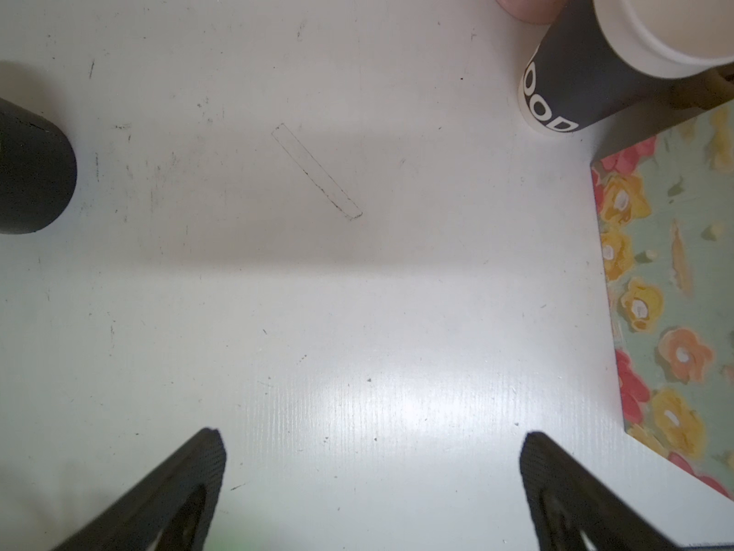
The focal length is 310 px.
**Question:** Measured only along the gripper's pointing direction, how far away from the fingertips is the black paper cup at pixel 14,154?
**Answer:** 144 mm

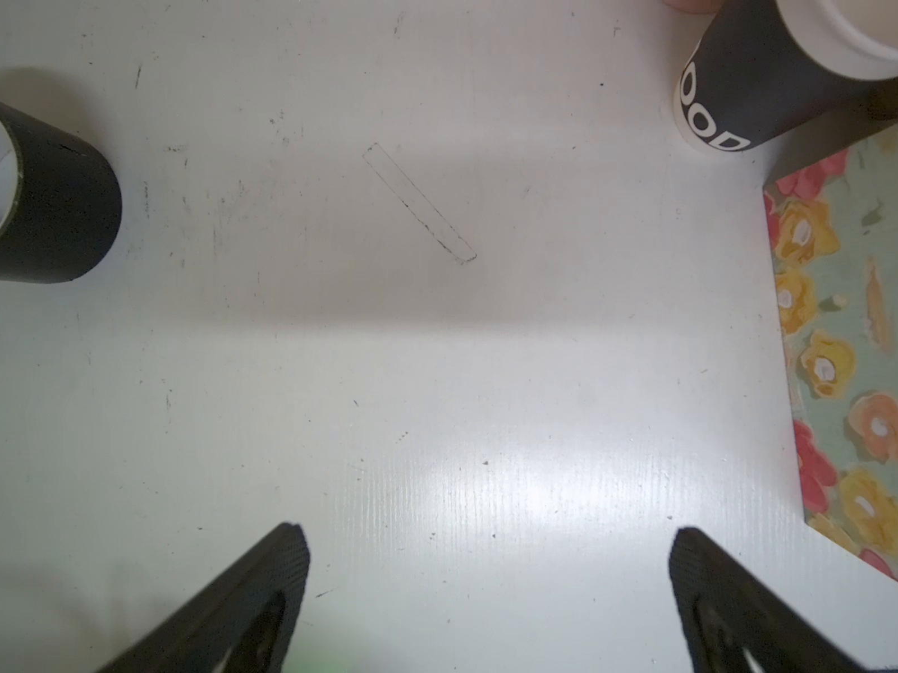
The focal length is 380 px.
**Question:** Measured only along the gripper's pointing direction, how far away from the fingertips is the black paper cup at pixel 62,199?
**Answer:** 147 mm

